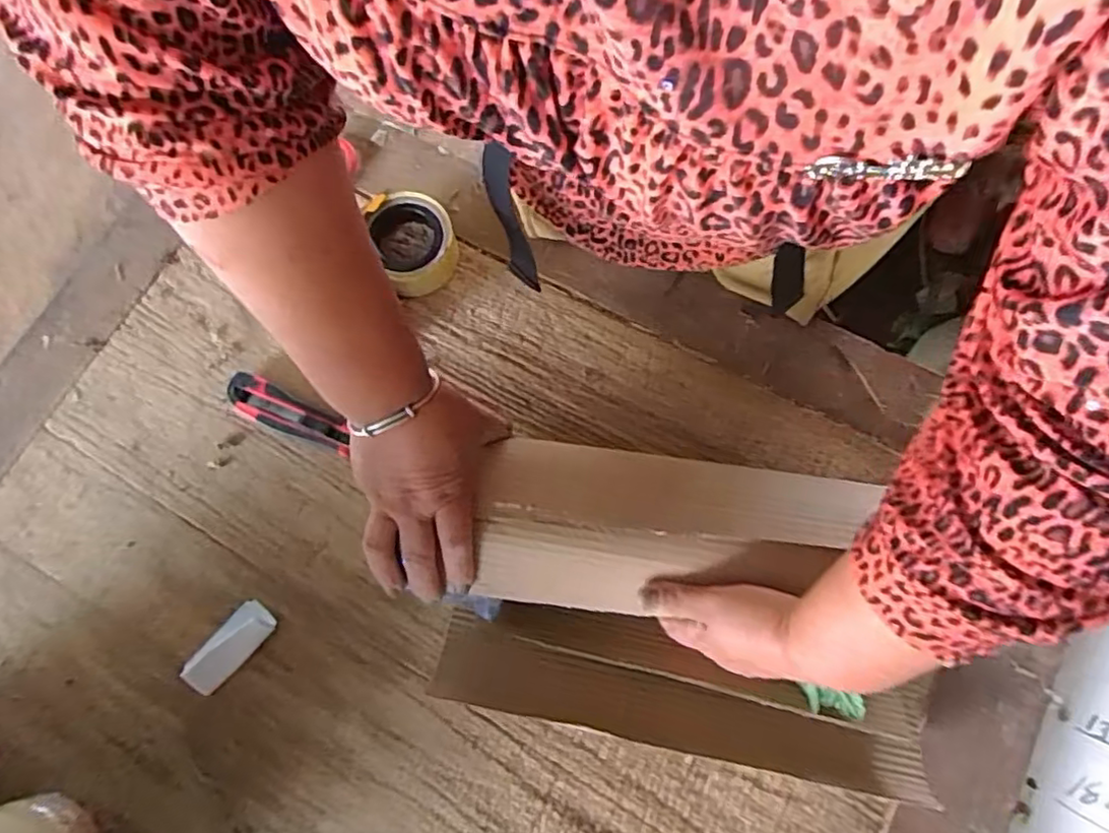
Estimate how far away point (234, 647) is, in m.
0.539
